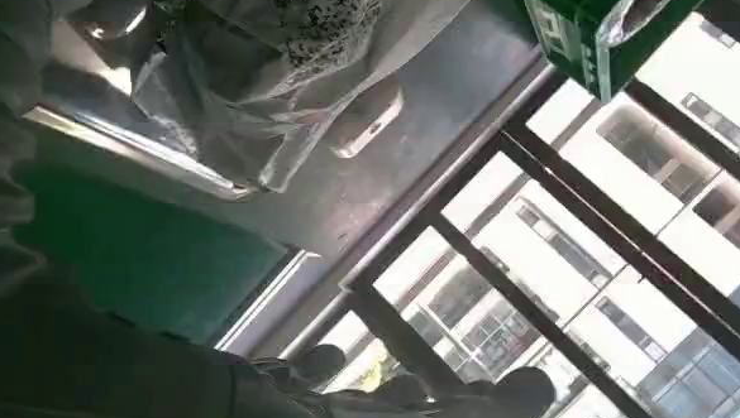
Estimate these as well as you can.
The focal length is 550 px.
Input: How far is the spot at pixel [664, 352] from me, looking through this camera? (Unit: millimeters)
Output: 2304mm
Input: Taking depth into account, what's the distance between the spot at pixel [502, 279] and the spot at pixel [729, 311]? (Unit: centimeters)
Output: 99.5cm
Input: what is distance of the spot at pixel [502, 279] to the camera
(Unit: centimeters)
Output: 264.2cm
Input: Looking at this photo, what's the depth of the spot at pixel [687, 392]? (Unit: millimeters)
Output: 2232mm
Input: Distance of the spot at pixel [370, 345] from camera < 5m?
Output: yes
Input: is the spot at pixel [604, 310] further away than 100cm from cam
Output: yes
